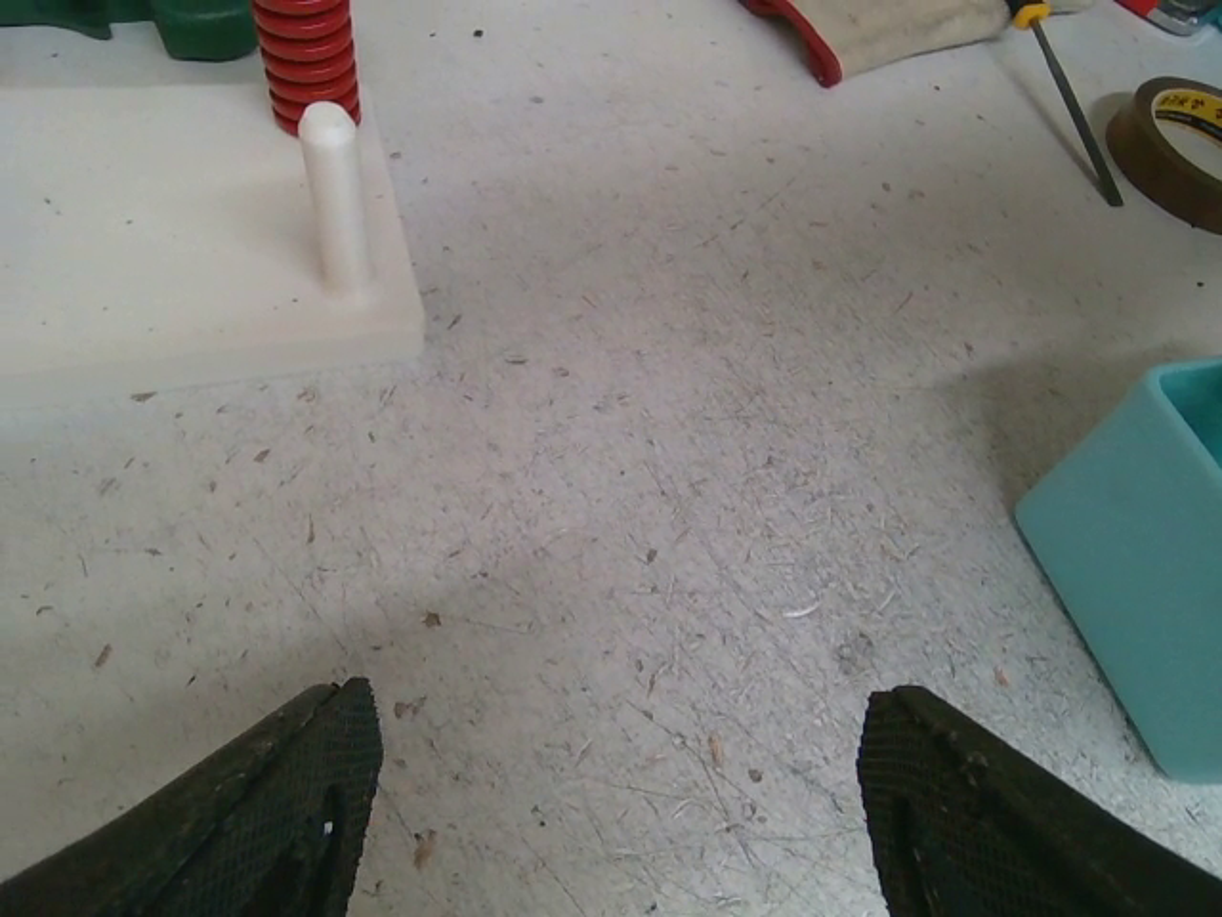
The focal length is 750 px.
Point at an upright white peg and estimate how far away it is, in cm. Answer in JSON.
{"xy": [331, 191], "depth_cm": 19.1}
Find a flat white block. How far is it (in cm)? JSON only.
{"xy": [172, 249], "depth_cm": 22.9}
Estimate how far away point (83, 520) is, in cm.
19.4
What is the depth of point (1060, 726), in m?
0.217
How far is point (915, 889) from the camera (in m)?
0.080
